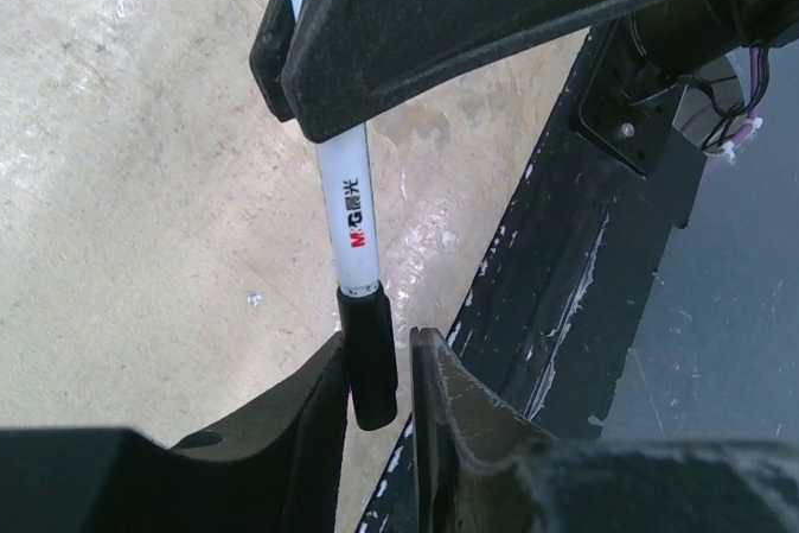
Q1. Where is the marker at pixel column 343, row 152 left-right relative to the gripper fingers, and how far?
A1. 0.6 centimeters to the left, roughly.

Q2. please estimate depth for the marker
A2. Close to 9.5 centimeters.

